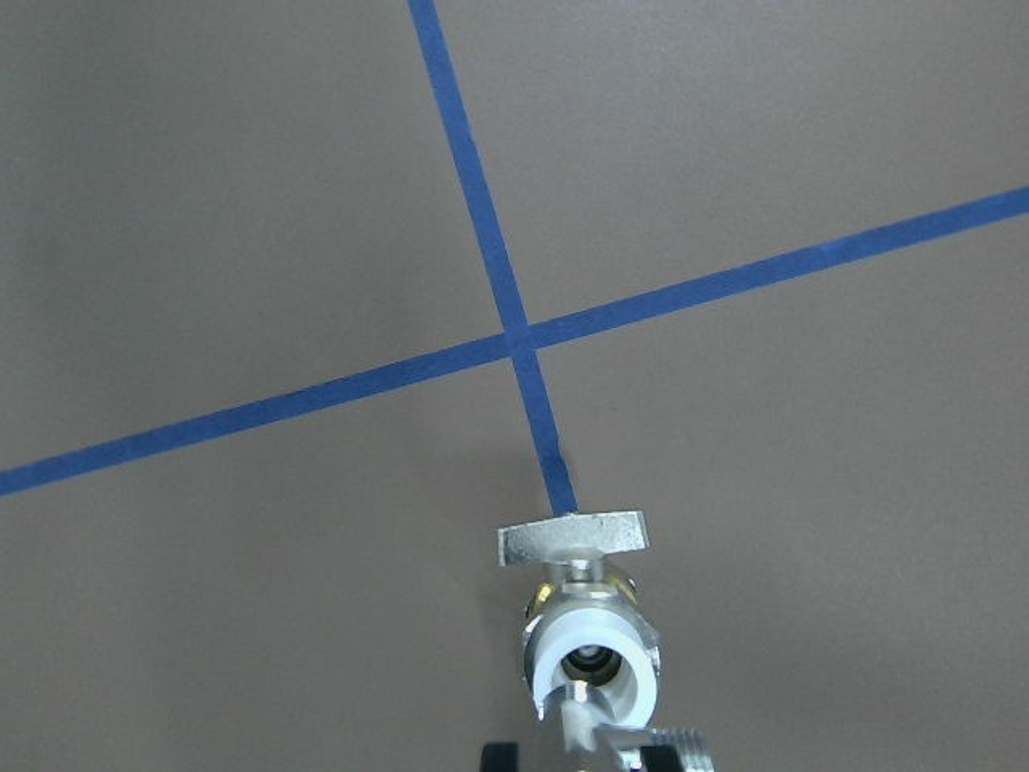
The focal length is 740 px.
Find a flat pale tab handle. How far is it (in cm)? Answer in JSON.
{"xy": [571, 539], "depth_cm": 23.8}
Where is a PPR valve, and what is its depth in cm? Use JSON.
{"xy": [587, 631], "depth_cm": 20.0}
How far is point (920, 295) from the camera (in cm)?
28.6
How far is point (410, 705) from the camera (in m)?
0.30
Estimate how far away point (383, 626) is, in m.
0.30
